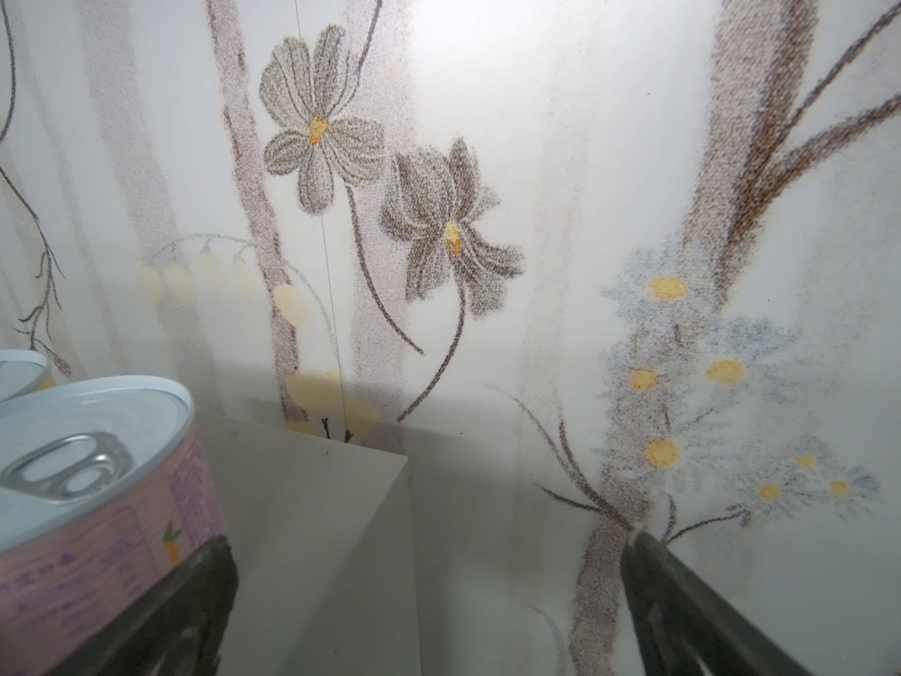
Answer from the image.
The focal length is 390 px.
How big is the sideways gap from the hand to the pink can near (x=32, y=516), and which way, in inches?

Left: 3.4 inches.

